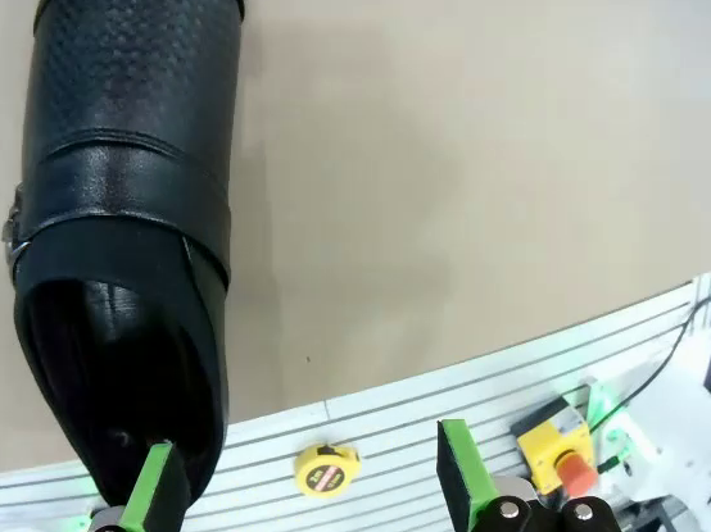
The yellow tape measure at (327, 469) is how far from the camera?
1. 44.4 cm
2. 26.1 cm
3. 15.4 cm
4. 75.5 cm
1
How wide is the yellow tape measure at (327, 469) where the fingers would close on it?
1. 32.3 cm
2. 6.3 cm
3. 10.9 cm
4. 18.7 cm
2
